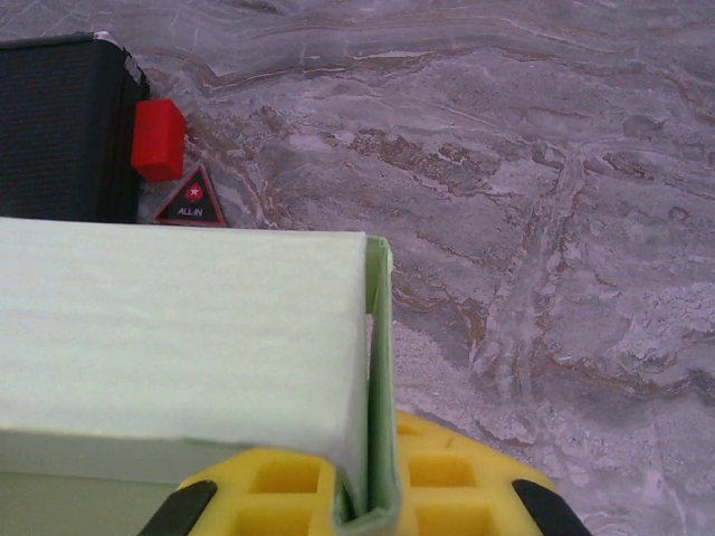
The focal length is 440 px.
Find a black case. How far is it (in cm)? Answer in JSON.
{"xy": [73, 89], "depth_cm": 32.2}
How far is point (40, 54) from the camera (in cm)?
33.4
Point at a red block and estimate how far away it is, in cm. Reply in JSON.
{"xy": [160, 123], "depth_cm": 35.2}
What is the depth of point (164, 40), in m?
0.41
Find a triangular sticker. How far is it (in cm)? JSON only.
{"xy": [192, 206], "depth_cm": 35.4}
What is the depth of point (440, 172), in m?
0.35
